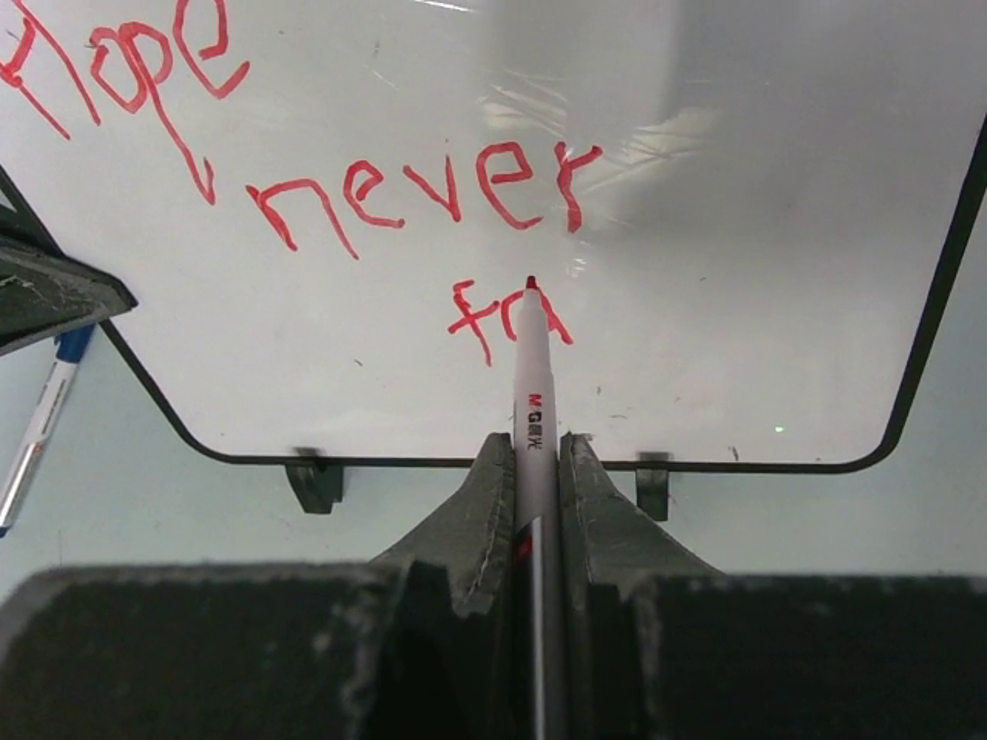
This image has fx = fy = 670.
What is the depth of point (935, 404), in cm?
27.6
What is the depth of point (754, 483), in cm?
28.6
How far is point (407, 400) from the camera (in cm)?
27.0
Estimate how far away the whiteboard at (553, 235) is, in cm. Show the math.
Real size ≈ 29.8 cm
Opposite edges: (51, 235), (964, 235)
Size in the image = 964 - 51 = 913 px
Depth = focal length × real size / size in the image = 670 × 29.8 / 913 = 21.9 cm
